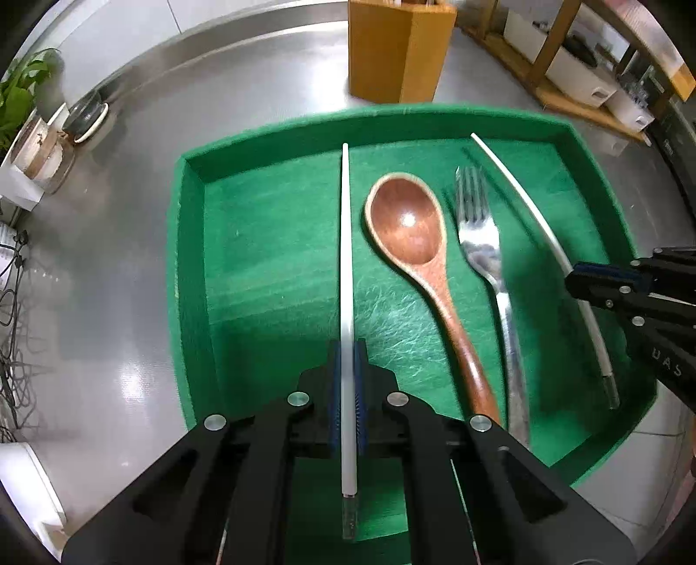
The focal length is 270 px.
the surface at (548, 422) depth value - 12.0 centimetres
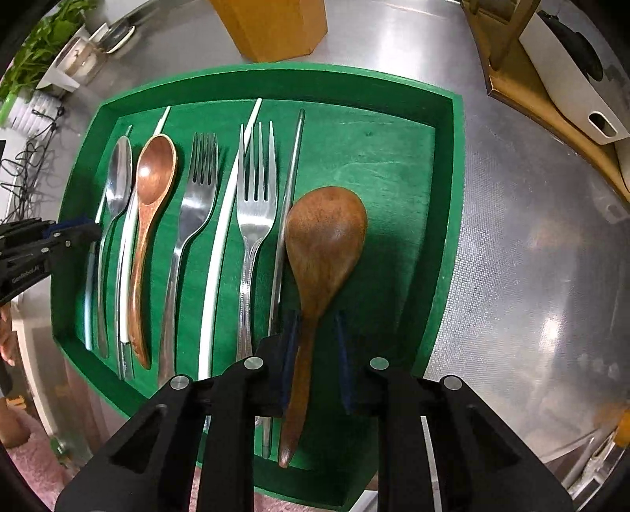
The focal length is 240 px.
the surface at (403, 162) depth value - 13.0 centimetres
